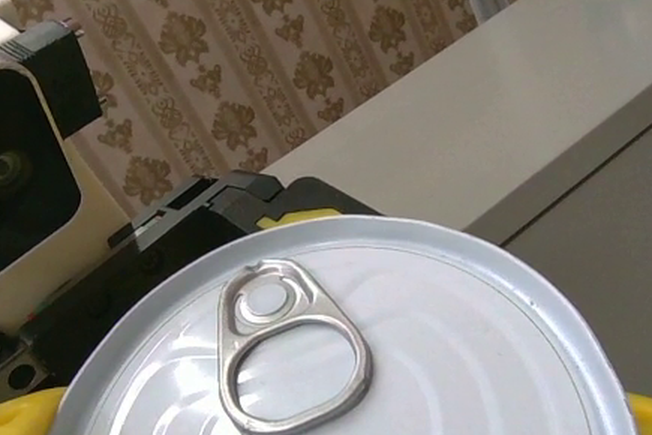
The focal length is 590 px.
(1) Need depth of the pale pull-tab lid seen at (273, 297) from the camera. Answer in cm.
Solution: 9.2 cm.
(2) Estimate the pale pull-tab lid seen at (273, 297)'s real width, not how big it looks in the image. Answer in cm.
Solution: 2.0 cm.
